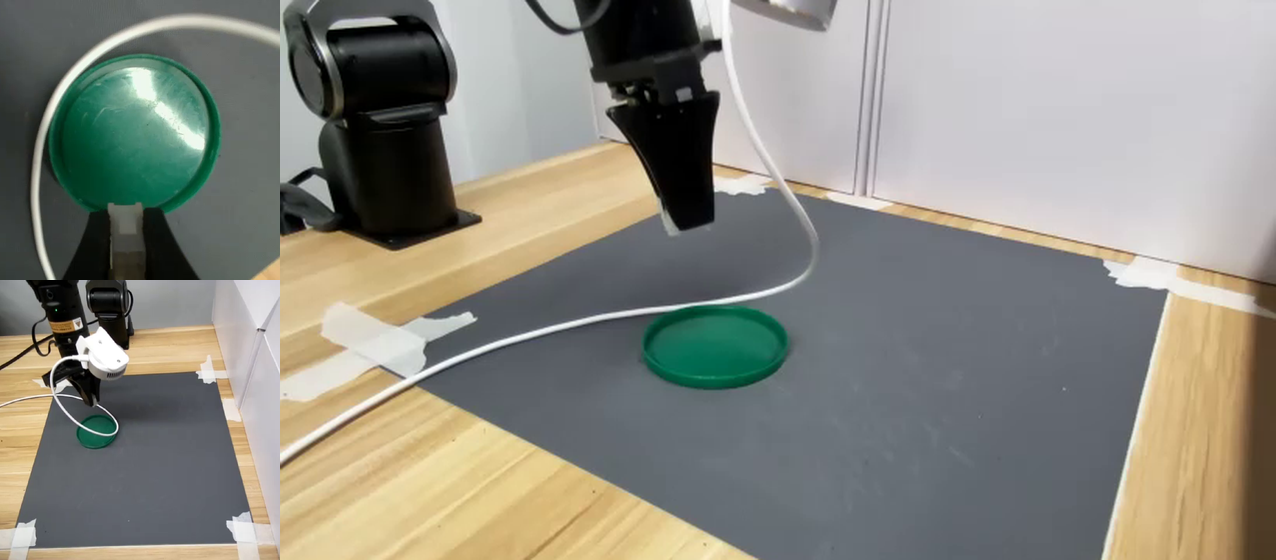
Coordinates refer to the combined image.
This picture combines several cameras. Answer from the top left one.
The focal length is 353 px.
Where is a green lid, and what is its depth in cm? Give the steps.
Position in the image: (134, 131)
Edge pixels: (48, 131), (221, 135)
Size in the image = sqrt((221 - 48)^2 + (135 - 131)^2) = 173 px
Physical size ≈ 9.2 cm
Distance = focal length * physical size / size in the image = 353 * 9.2 / 173 = 18.8 cm
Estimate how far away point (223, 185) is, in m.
0.20
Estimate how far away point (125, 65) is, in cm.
17.8
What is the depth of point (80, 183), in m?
0.19
